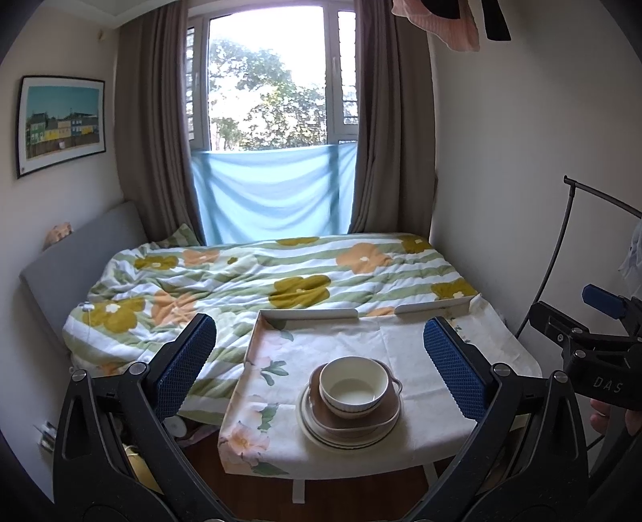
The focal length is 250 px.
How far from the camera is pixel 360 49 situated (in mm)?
1183

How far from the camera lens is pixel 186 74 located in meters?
1.170

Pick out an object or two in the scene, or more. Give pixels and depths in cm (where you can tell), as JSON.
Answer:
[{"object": "cream bowl", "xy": [353, 386], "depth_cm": 40.5}, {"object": "curtained window", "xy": [273, 88]}, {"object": "flowered cloth", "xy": [273, 361], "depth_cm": 52.8}, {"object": "flowered duvet", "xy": [261, 277], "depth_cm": 120.3}, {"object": "brown handled dish", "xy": [385, 414], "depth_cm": 32.9}]

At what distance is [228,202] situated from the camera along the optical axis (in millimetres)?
1680

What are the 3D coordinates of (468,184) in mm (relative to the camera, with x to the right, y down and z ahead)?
(795, -336, 1152)

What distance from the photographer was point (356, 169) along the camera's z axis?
5.030 ft

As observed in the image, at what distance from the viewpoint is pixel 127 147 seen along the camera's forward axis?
3.978 ft

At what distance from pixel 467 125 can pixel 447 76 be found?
0.376 metres

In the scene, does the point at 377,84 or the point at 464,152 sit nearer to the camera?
the point at 464,152

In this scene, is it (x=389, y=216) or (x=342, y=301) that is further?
(x=389, y=216)

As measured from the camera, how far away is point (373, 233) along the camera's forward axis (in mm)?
1695

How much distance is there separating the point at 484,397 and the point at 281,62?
1906mm

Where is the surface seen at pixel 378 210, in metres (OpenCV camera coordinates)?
(0.378, -0.243, 1.632)

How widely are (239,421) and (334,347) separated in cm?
29.0

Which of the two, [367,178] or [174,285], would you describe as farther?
[367,178]

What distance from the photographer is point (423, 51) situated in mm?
1181

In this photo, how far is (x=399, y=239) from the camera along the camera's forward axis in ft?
5.001

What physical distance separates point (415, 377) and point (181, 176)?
172.3 centimetres
